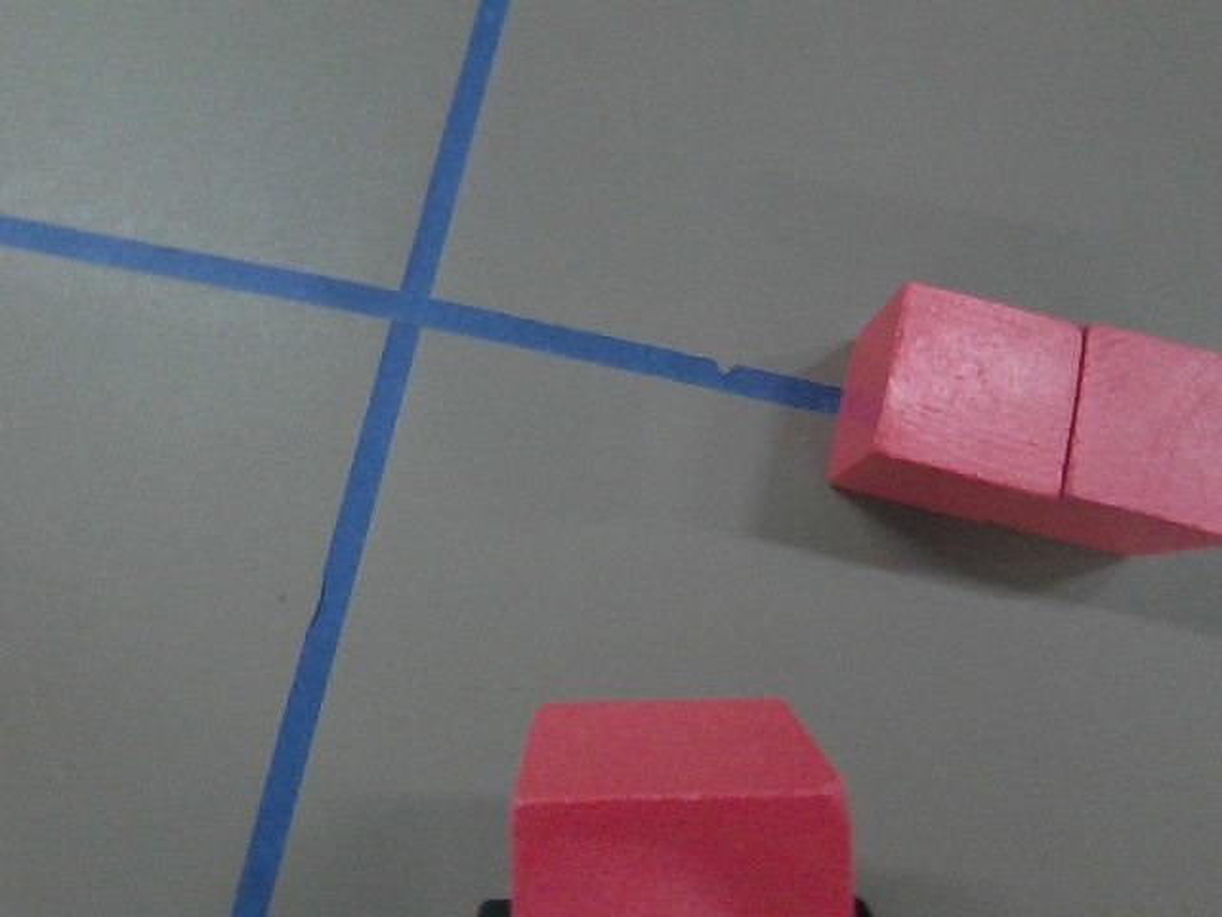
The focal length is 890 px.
Query: Check whether the width of the square block seen at (961, 392) is under 4 centimetres. Write 1 for yes and 0 for no.
Result: 0
Query: Find the depth of the square block seen at (961, 392). Spell it out.
Result: Twenty-three centimetres
